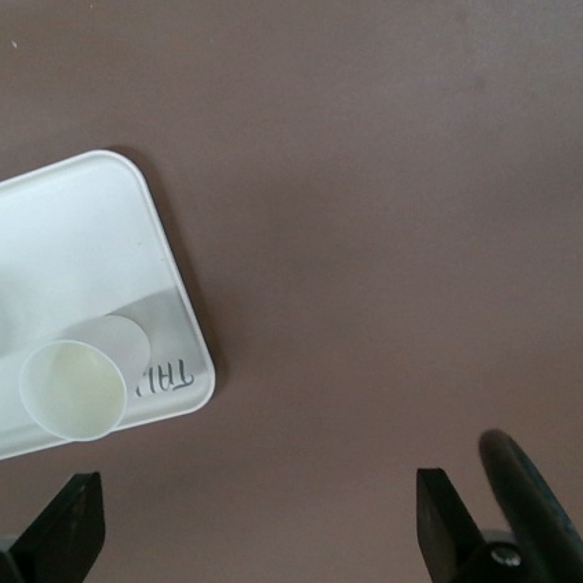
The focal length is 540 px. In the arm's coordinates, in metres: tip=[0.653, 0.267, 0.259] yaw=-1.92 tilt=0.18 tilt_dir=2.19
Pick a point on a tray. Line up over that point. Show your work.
Tray: at (40, 252)
Where the gripper would land: (309, 272)
Gap right in the image ≈ -0.215 m
Gap up in the image ≈ 0.017 m
Image right, in the arm's axes = (cos(yaw), sin(yaw)) = (cos(-1.92), sin(-1.92)) = (-0.342, -0.940)
Image up, in the arm's axes = (-sin(yaw), cos(yaw)) = (0.940, -0.342)
Move = gap right · image right + gap up · image up = -0.215 · (-0.342, -0.940) + 0.017 · (0.940, -0.342) = (0.090, 0.196) m
New position = tip + move = (0.653, 0.267) + (0.090, 0.196) = (0.743, 0.463) m
Distance to move = √(0.090² + 0.196²) = 0.216 m
Already lined up (within 0.02 m)? 0.216 ≥ 0.02, so no
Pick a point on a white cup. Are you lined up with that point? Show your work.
White cup: at (59, 399)
Where the gripper would land: (309, 272)
Gap right in the image ≈ -0.177 m
Gap up in the image ≈ -0.078 m
Image right, in the arm's axes = (cos(yaw), sin(yaw)) = (cos(-1.92), sin(-1.92)) = (-0.342, -0.940)
Image up, in the arm's axes = (-sin(yaw), cos(yaw)) = (0.940, -0.342)
Move = gap right · image right + gap up · image up = -0.177 · (-0.342, -0.940) + (-0.078) · (0.940, -0.342) = (-0.013, 0.193) m
New position = tip + move = (0.653, 0.267) + (-0.013, 0.193) = (0.640, 0.460) m
Distance to move = √((-0.013)² + 0.193²) = 0.193 m
Lined up (within 0.02 m)? 0.193 ≥ 0.02, so no
